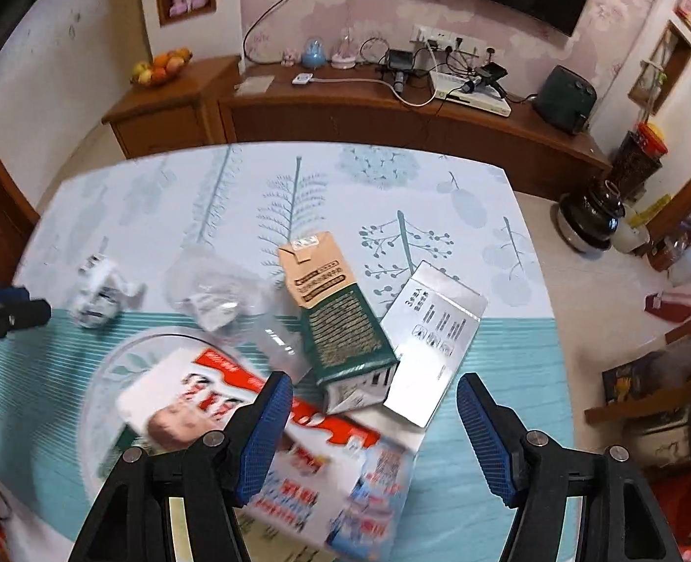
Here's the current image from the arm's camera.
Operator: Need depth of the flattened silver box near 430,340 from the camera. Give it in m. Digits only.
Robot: 0.195
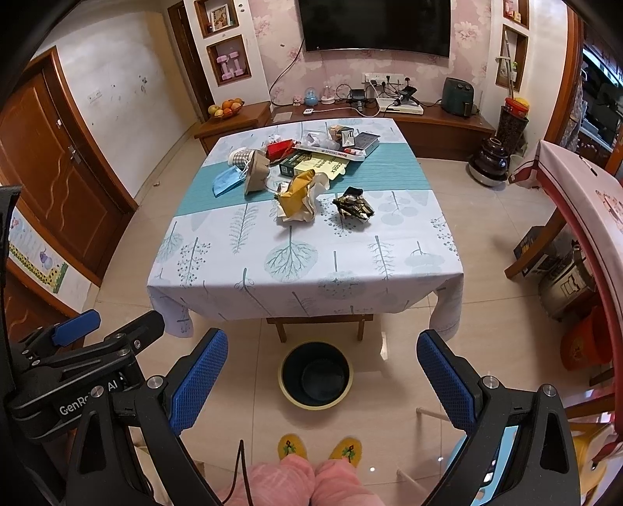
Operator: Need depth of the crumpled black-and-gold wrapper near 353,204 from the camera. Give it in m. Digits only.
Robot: 0.440
